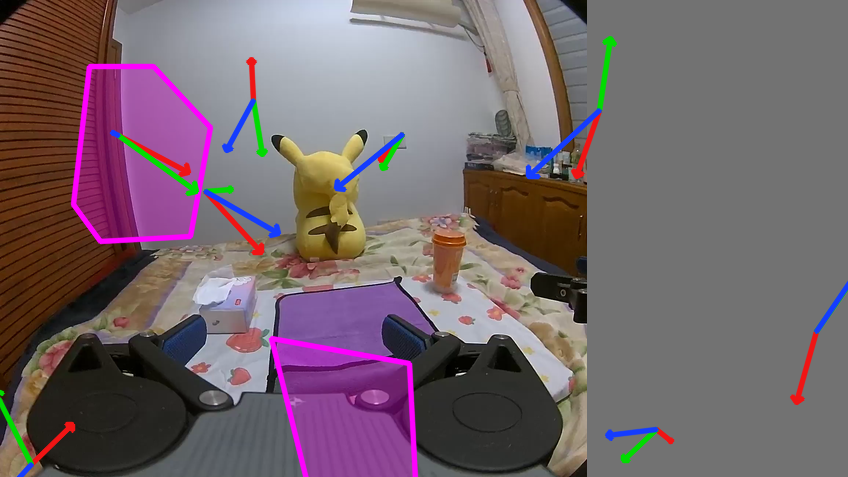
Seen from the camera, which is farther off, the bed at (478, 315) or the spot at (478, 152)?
The spot at (478, 152)
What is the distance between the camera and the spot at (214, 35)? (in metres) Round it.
Approx. 1.5m
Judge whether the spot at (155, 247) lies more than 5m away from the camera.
No
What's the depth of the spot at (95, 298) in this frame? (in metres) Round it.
Approx. 0.6m
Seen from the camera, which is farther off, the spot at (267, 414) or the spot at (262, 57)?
The spot at (262, 57)
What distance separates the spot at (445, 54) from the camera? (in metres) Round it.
Approx. 1.5m
